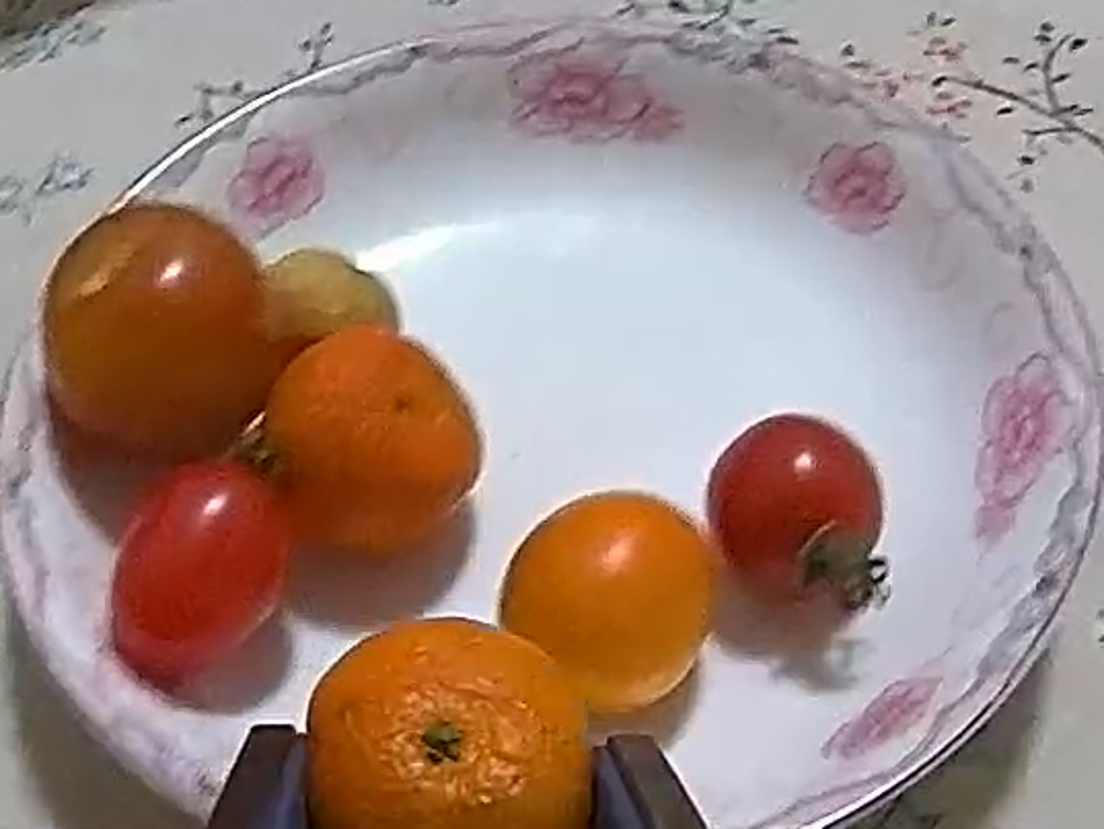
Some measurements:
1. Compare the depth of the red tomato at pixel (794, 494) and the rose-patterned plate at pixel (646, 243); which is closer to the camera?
The red tomato.
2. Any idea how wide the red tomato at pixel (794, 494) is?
27 mm.
